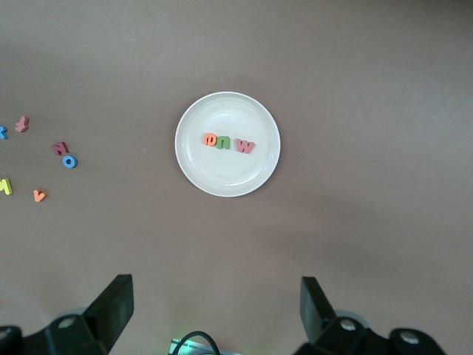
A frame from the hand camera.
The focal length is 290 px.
For my lab report, what is the width of the beige plate at (228,178)?

200 millimeters

